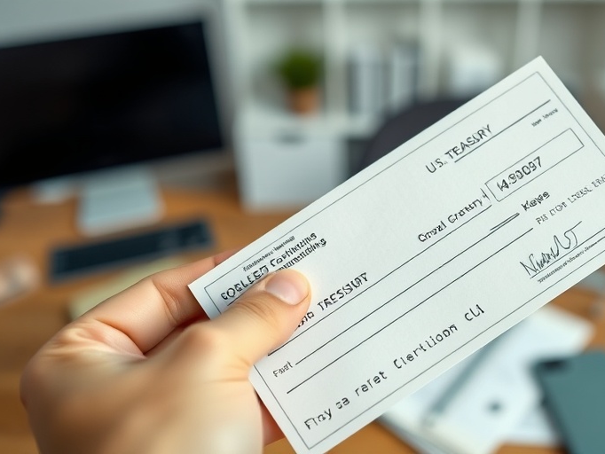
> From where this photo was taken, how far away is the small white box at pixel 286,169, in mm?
2367 mm
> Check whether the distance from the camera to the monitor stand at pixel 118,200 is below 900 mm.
no
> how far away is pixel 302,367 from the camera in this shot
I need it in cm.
103.6 cm
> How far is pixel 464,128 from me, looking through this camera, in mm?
1045 mm
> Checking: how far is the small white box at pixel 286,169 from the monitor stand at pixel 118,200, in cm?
47.0 cm
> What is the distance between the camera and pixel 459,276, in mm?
1038 mm
